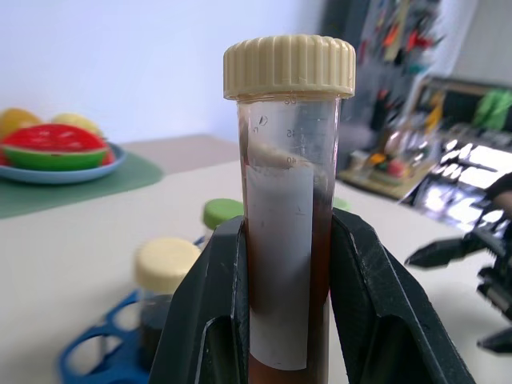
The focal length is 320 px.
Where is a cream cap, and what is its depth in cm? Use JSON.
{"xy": [296, 63], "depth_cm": 6.8}
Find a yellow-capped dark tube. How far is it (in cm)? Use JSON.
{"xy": [289, 83], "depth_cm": 6.9}
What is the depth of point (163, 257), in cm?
15.8
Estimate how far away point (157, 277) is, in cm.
15.4
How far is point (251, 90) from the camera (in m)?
0.071
